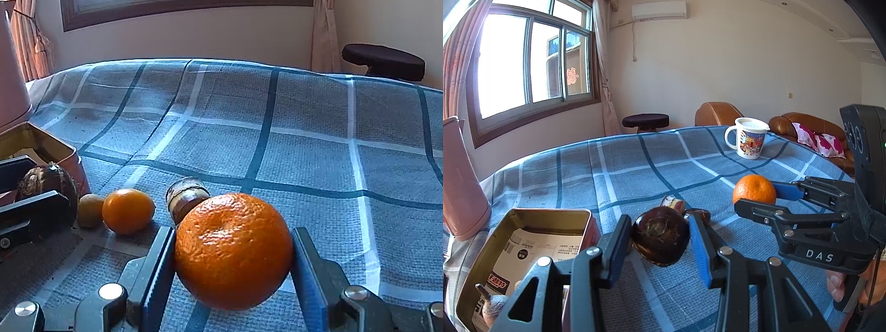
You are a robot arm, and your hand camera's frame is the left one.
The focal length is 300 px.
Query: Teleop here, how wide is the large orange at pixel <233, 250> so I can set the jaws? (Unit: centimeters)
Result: 4.3
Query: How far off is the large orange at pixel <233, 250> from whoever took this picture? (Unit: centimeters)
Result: 9.6
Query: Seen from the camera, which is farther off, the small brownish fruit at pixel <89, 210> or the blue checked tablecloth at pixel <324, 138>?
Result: blue checked tablecloth
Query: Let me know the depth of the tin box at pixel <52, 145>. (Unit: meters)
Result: 0.272
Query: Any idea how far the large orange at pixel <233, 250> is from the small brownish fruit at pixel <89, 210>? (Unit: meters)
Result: 0.165
